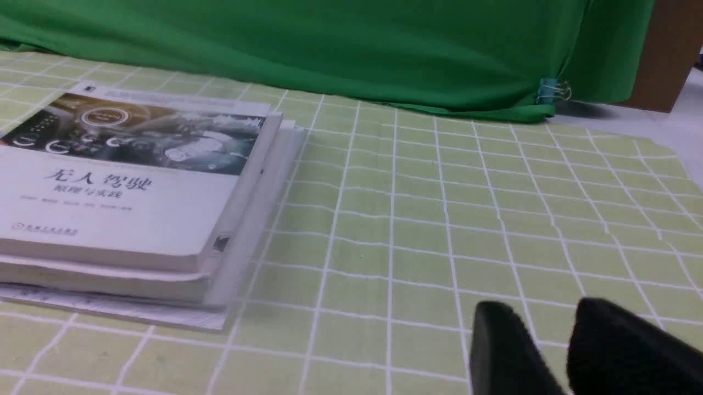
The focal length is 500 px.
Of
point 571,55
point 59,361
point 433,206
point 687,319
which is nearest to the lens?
point 59,361

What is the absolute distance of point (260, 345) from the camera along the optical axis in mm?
293

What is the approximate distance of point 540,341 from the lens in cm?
31.2

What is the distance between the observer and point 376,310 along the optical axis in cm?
32.4

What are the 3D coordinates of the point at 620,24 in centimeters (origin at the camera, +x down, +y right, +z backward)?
(-21.8, 30.9, -59.7)

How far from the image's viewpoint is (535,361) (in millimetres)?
87

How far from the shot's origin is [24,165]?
387 mm

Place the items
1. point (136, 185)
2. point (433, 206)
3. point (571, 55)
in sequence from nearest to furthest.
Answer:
1. point (136, 185)
2. point (433, 206)
3. point (571, 55)

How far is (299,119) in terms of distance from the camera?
0.588m

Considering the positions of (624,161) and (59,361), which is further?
(624,161)

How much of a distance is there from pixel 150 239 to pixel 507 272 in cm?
25.3

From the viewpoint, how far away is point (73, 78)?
61.6cm

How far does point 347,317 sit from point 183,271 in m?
0.110

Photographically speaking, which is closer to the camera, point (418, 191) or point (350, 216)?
point (350, 216)

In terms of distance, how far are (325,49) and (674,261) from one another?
1.483 feet

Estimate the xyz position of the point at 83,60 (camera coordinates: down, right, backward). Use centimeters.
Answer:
(-19.5, -37.1, -66.7)

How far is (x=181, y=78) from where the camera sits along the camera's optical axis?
0.647m

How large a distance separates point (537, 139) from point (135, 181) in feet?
1.455

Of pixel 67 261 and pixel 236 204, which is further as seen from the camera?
pixel 236 204

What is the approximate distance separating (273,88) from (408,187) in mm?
284

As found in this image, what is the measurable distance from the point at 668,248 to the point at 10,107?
65.6cm

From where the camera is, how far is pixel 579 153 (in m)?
0.571

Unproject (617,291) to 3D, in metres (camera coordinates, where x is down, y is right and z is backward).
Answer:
(0.061, 0.184, -0.361)
